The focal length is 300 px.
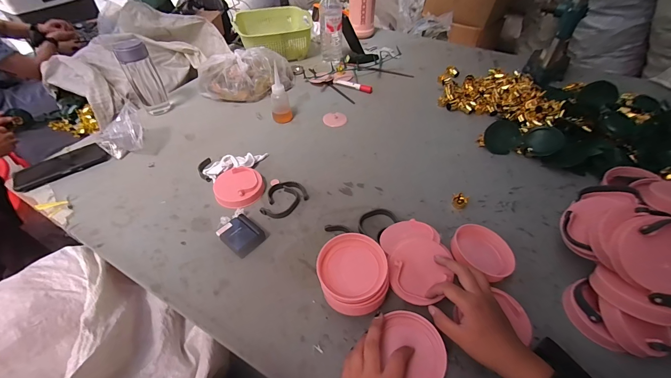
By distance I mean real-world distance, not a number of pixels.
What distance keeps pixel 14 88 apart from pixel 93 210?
1368mm

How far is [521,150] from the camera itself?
66.7cm

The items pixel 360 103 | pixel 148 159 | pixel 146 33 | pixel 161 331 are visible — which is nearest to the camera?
pixel 161 331

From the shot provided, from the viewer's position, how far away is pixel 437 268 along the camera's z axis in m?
0.437

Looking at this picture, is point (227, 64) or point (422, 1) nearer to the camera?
point (227, 64)

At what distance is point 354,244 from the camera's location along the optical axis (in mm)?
438

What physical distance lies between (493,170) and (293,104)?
1.712ft

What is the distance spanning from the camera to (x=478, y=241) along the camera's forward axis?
496 mm

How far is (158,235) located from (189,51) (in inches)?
34.21

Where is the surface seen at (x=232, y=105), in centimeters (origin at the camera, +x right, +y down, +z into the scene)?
(-28.3, -22.9, 82.3)

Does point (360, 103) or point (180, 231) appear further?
point (360, 103)

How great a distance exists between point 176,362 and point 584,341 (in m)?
0.601

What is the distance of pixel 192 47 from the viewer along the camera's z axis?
1.116 m

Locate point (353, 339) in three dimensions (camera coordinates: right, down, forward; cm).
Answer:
(2.6, 20.9, 41.8)

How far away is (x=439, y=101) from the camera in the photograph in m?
0.826

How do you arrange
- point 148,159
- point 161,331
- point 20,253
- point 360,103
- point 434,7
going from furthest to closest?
point 434,7 > point 20,253 > point 360,103 > point 148,159 > point 161,331

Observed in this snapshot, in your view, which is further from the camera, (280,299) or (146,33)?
(146,33)

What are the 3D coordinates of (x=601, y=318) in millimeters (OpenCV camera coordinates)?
(354, 172, 399)

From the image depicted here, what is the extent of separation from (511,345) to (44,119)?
1526mm

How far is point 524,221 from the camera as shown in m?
0.552

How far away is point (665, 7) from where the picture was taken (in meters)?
1.282

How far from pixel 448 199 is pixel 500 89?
44.1cm

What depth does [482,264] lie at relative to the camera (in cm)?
45.7
